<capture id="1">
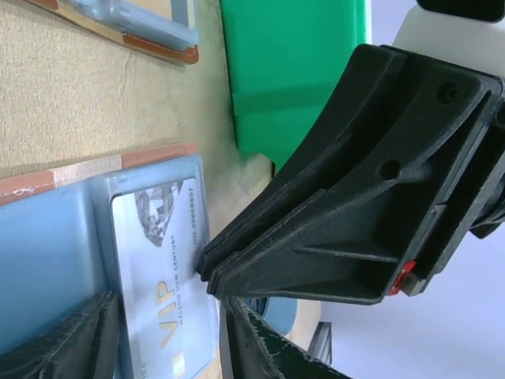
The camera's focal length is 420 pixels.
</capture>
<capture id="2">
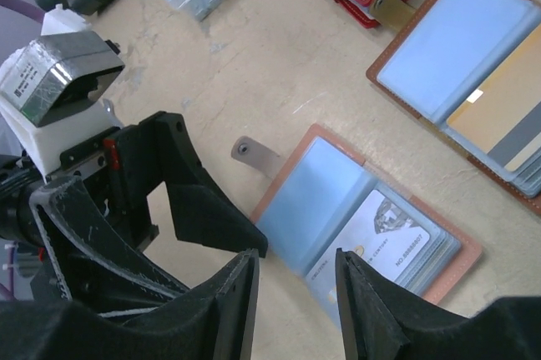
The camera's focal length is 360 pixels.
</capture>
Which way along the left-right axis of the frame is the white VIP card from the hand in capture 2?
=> Right
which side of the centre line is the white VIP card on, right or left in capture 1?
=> Left
